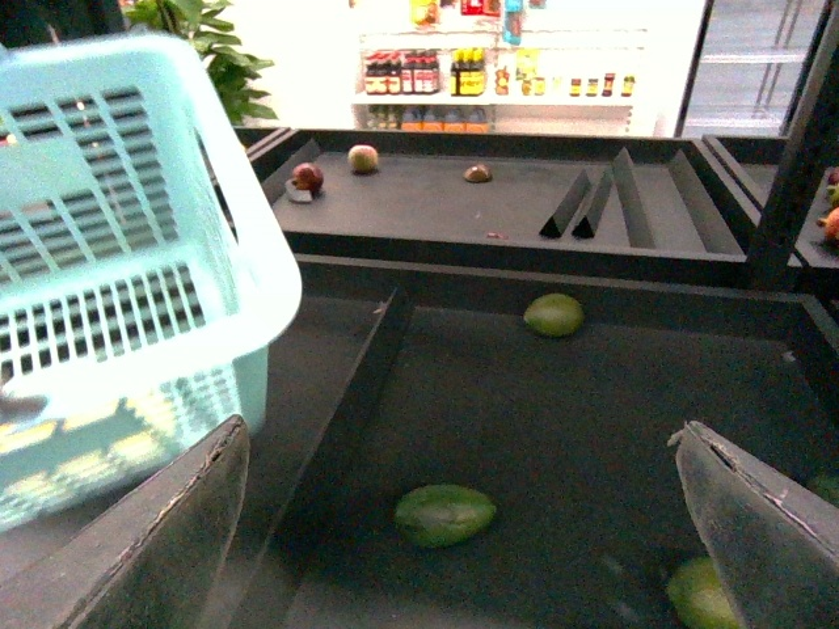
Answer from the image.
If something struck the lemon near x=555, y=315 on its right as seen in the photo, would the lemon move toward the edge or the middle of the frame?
The middle.

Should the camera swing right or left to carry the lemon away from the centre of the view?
Left.

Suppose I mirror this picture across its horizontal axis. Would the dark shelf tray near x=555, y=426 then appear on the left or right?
Right.

